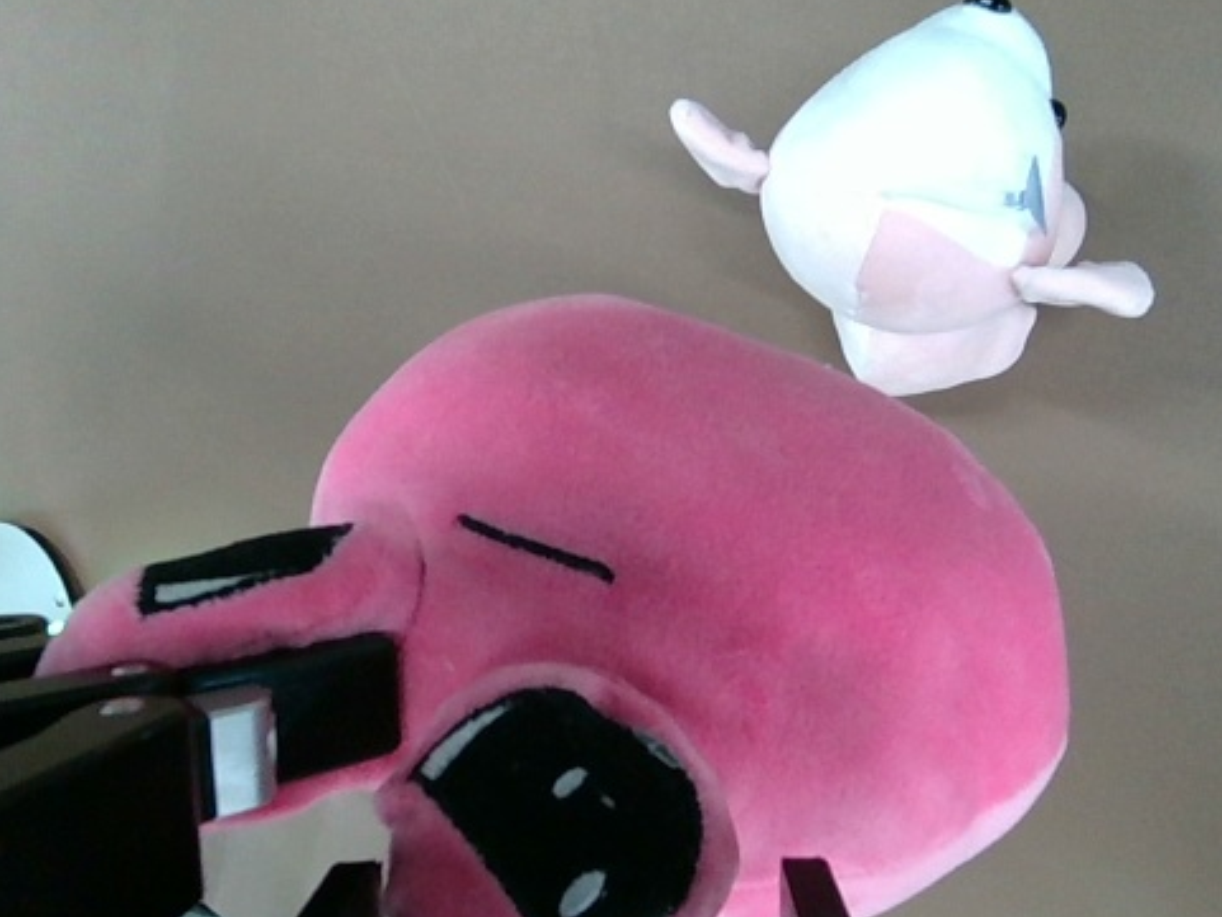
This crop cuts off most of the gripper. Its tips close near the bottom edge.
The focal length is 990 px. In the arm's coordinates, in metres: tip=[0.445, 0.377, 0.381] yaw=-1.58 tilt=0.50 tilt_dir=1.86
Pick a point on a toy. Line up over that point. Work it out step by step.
Toy: pixel (923, 212)
Spot straight below the gripper: (968, 483)
Error right in the picture: about 0.005 m, after correcting for the viewing angle (in raw pixels, the point is left of the landing spot)
Error up in the picture: about 0.120 m
Picture right, in the arm's axes = (cos(yaw), sin(yaw)) = (cos(-1.58), sin(-1.58)) = (-0.009, -1.000)
Picture up, in the arm's axes = (-sin(yaw), cos(yaw)) = (1.000, -0.009)
Move = error right * picture right + error up * picture up = 0.005 * (-0.009, -1.000) + 0.120 * (1.000, -0.009) = (0.120, -0.006) m
New position = tip + move = (0.445, 0.377) + (0.120, -0.006) = (0.565, 0.371) m
Distance to move = sqrt(0.120^2 + (-0.006)^2) = 0.120 m
Lined up before the move (within 0.02 m)? 0.120 >= 0.02, so no
